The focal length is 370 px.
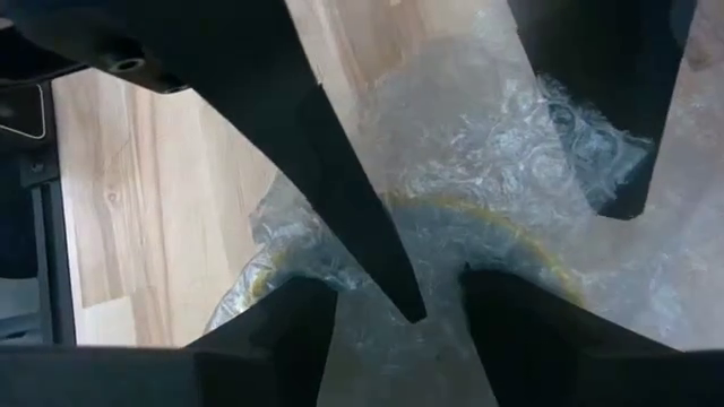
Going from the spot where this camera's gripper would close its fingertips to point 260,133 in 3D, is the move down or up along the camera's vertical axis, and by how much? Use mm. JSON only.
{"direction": "up", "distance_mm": 31}

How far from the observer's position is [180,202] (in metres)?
0.197

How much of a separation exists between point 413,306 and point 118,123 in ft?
0.673

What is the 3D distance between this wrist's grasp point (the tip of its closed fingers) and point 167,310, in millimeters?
142

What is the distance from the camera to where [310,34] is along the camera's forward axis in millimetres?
204

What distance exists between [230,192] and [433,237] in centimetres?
13.2

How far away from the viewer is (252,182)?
0.638 ft

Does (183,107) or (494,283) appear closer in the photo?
(494,283)

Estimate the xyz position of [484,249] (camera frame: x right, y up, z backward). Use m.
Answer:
(0.031, -0.011, -0.096)

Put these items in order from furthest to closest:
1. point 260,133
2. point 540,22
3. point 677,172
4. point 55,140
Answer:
point 55,140 → point 677,172 → point 540,22 → point 260,133

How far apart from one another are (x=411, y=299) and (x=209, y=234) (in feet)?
0.459

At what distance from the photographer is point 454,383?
0.099 meters

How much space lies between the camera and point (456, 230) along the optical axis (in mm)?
97

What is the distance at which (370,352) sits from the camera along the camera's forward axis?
0.330ft

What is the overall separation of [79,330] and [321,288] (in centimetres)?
18.3

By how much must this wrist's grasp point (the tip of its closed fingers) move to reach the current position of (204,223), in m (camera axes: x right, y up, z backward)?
(-0.095, 0.009, -0.085)

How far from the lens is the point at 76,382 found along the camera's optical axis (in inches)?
1.40

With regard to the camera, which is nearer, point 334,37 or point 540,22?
point 540,22

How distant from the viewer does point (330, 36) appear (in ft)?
0.664

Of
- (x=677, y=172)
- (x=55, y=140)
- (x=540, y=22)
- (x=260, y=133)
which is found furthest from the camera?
(x=55, y=140)

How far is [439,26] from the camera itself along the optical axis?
197 millimetres

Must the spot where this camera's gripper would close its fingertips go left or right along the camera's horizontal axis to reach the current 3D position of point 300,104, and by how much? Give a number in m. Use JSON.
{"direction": "left", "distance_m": 0.021}

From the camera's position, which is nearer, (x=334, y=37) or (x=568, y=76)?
(x=568, y=76)

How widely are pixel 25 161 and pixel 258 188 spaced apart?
0.141 metres

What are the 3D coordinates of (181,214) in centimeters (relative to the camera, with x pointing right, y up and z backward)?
(-9.7, -0.4, -19.6)

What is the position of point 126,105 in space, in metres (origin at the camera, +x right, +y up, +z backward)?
(-0.136, 0.057, -0.209)

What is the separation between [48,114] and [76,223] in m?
0.068
